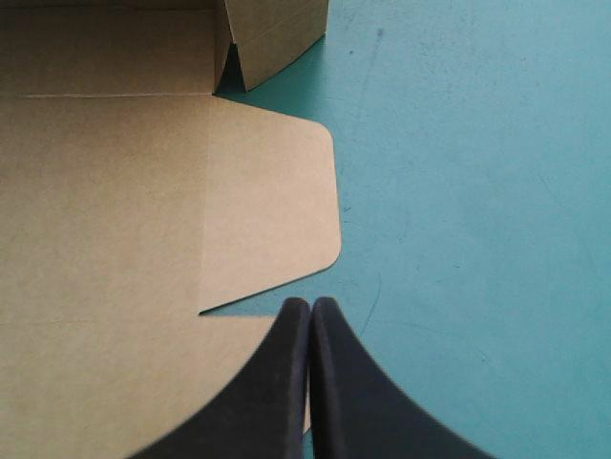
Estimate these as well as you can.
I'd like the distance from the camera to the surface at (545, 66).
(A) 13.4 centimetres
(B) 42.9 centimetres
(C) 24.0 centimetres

(B)

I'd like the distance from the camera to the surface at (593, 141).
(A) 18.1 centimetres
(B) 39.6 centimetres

(B)

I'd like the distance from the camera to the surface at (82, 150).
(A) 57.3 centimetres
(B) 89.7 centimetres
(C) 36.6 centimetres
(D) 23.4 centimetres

(C)

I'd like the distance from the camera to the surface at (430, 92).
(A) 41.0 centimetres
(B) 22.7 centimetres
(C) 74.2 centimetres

(A)

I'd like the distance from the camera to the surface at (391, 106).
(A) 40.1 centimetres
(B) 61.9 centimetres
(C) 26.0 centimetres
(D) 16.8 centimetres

(A)

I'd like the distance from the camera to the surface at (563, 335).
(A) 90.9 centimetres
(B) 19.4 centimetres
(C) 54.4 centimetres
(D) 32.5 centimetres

(D)

